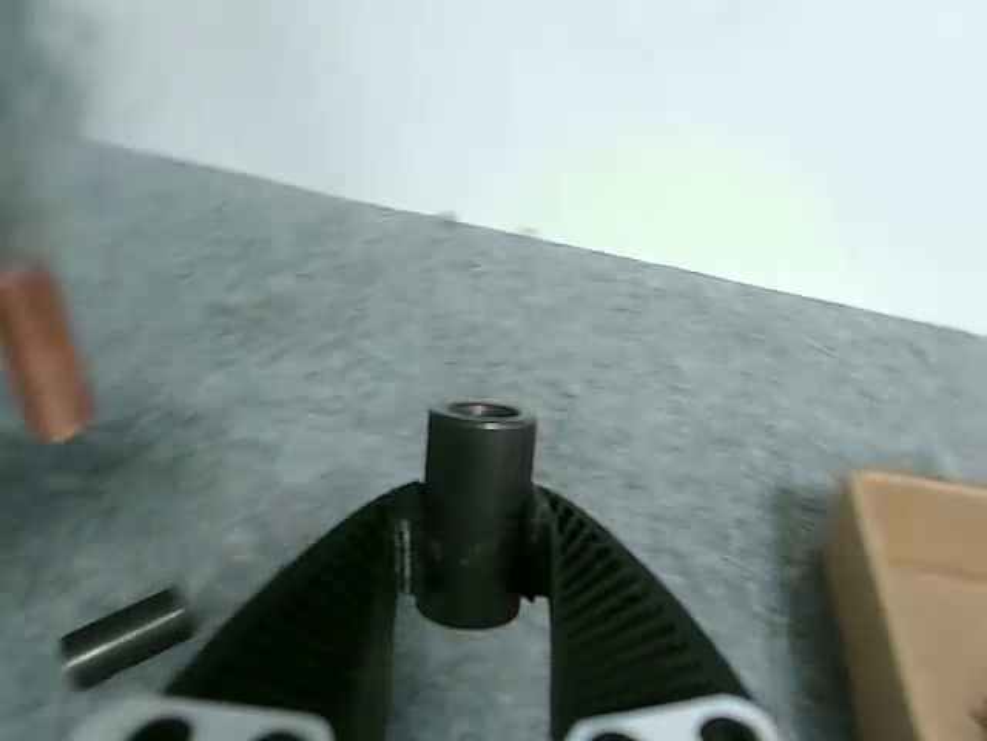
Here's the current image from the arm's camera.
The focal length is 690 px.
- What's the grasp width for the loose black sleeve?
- It's about 0.7 inches across.
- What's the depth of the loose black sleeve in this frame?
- About 8.3 inches.
